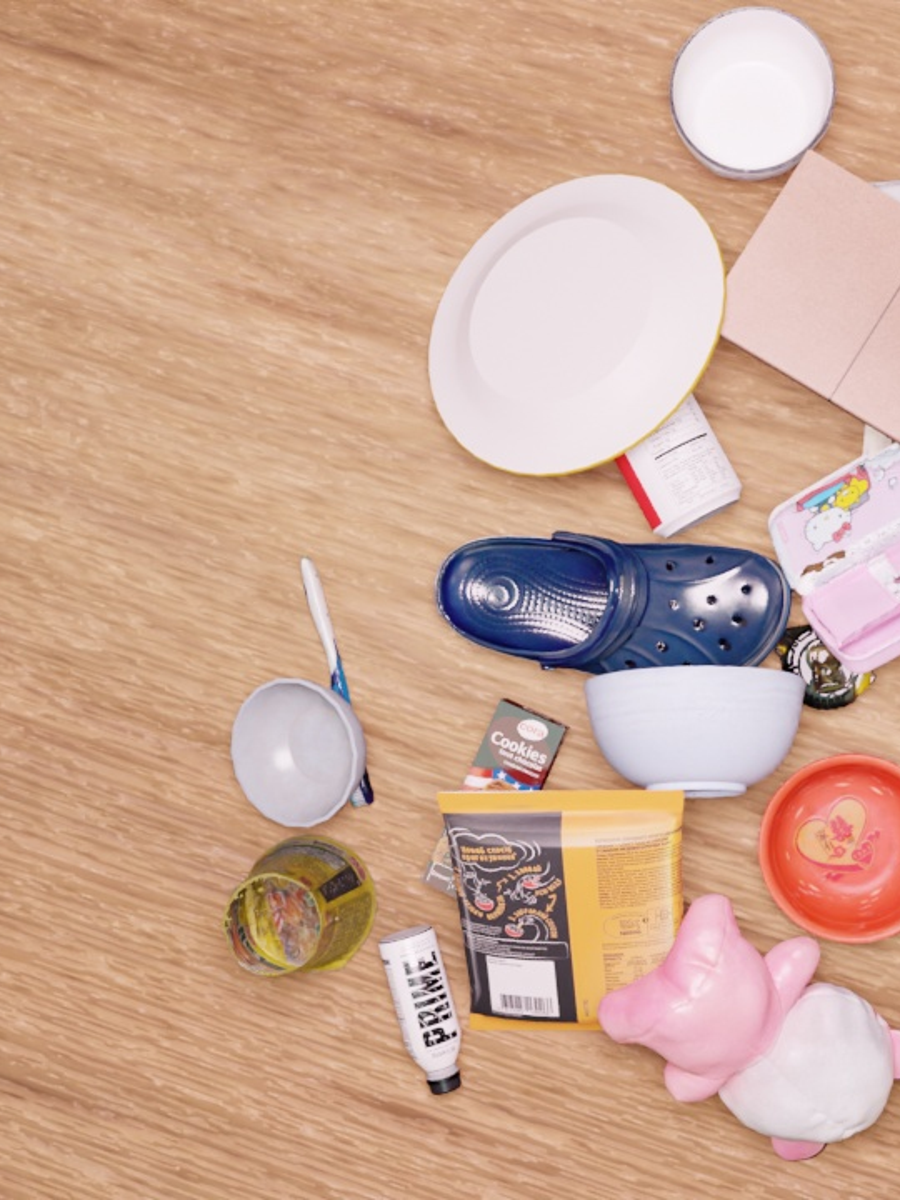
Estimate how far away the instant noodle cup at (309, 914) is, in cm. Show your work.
Edge pixels: (227, 908), (375, 908)
True size ~ 10.3 cm
Apparent size = 375 - 227 = 148 px
Focal length ~ 1530 px
Depth = focal length * true size / apparent size = 1530 * 10.3 / 148 = 106.5 cm
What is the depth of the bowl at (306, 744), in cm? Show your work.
Edge pixels: (298, 678), (298, 828)
True size ~ 10.7 cm
Apparent size = 828 - 678 = 150 px
Depth = focal length * true size / apparent size = 1530 * 10.7 / 150 = 109.1 cm
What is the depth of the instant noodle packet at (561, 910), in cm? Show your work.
Edge pixels: (457, 910), (682, 910)
True size ~ 15.4 cm
Apparent size = 682 - 457 = 225 px
Depth = focal length * true size / apparent size = 1530 * 15.4 / 225 = 104.7 cm
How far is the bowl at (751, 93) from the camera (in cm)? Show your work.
Edge pixels: (751, 7), (751, 180)
True size ~ 12.1 cm
Apparent size = 180 - 7 = 173 px
Depth = focal length * true size / apparent size = 1530 * 12.1 / 173 = 107.0 cm
